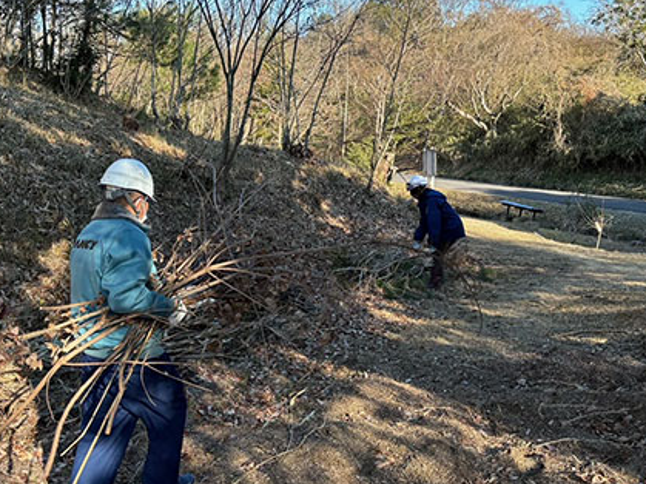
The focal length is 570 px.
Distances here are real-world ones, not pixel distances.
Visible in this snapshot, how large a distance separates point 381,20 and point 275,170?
796 cm

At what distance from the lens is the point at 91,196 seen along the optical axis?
23.8ft

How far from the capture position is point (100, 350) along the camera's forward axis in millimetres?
2600

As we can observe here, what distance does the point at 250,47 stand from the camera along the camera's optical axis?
1491 centimetres

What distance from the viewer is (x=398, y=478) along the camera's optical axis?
10.4 ft

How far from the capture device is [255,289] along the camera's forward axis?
4986mm

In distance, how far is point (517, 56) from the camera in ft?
92.5

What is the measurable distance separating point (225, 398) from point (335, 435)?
3.36ft

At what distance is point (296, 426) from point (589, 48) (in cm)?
3191

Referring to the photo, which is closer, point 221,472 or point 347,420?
point 221,472

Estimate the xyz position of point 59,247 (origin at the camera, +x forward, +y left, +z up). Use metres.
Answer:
(6.17, 2.97, -0.06)

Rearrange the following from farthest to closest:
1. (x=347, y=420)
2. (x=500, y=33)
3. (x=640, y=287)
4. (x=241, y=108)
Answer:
(x=500, y=33) → (x=241, y=108) → (x=640, y=287) → (x=347, y=420)

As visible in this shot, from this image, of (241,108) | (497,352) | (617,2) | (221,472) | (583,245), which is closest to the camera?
(221,472)

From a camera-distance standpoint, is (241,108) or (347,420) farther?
(241,108)

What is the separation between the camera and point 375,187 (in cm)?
1363

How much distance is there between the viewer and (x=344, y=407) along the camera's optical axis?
403cm

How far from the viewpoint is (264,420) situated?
393 centimetres

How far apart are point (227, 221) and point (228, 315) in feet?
3.69

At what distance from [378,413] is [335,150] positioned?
16215 millimetres

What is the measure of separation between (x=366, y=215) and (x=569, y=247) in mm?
4455

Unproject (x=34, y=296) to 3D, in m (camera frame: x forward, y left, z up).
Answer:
(5.37, 2.83, -0.54)

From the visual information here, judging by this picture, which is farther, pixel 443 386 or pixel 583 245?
pixel 583 245

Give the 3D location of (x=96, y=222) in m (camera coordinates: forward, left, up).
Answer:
(2.49, 1.02, 0.09)
